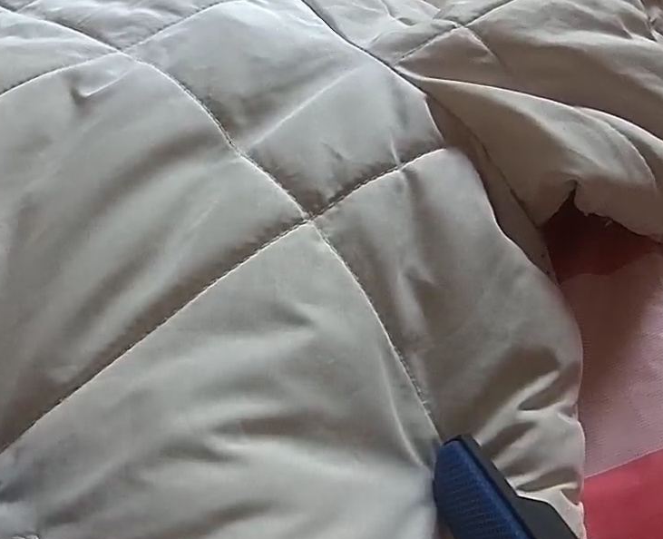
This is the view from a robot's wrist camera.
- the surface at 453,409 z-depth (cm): 11.5
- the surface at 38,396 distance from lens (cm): 9.3
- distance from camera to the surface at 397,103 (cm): 14.4
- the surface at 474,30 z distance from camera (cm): 15.5
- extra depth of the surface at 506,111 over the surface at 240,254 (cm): 2.8
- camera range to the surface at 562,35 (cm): 15.2
